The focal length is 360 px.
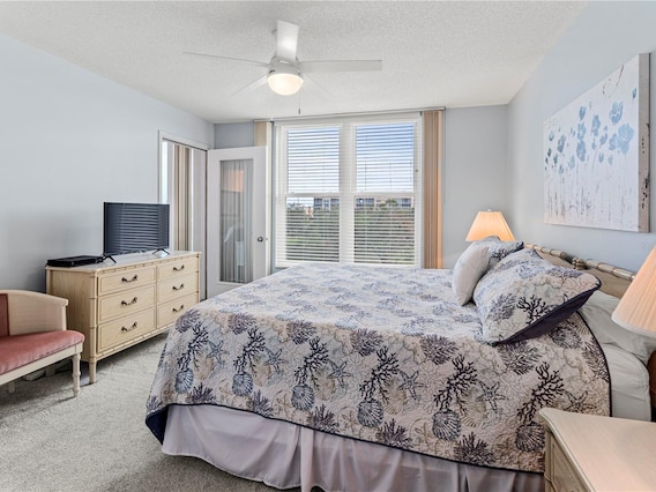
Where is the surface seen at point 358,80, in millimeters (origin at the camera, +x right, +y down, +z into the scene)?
(289, -1589, 3516)

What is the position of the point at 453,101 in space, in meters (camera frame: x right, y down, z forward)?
(1.42, -1.64, 4.20)

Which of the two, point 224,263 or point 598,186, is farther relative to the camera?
point 224,263

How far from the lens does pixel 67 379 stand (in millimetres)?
2798

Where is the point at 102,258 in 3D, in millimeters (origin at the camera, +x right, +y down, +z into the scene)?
(-1961, 106, 3086)

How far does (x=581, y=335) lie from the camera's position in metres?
1.51

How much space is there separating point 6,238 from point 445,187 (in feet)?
14.3

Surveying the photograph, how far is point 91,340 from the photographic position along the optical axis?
8.98 ft

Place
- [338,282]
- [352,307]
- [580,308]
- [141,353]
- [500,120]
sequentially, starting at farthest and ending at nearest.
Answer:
1. [500,120]
2. [141,353]
3. [338,282]
4. [352,307]
5. [580,308]

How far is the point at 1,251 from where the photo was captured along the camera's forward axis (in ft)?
8.53

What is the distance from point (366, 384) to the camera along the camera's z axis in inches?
61.7

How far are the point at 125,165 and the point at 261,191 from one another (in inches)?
64.0

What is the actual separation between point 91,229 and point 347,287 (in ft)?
8.23

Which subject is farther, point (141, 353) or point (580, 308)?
point (141, 353)

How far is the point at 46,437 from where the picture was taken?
2.04m

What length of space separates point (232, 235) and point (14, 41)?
2.97 meters

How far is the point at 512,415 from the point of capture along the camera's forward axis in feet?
4.65

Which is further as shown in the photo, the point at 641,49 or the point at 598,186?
the point at 598,186

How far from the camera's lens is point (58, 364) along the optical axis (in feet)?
9.71

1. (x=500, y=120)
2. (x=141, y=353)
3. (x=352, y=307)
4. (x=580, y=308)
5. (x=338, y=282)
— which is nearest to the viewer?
(x=580, y=308)

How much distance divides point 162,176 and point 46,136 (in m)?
1.46

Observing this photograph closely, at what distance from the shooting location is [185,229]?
564 cm

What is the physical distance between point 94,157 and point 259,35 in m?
1.97
